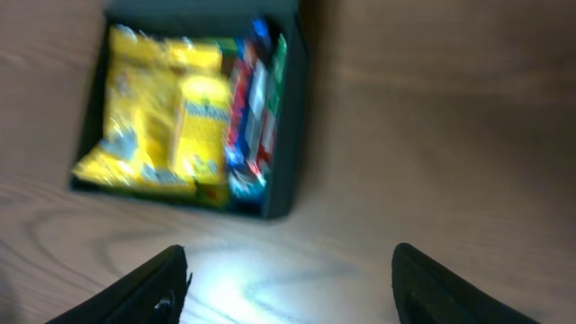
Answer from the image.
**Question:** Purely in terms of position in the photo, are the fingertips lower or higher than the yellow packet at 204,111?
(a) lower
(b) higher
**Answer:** (a) lower

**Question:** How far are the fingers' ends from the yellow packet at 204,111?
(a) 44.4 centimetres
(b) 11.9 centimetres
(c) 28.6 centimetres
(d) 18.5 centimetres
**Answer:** (d) 18.5 centimetres

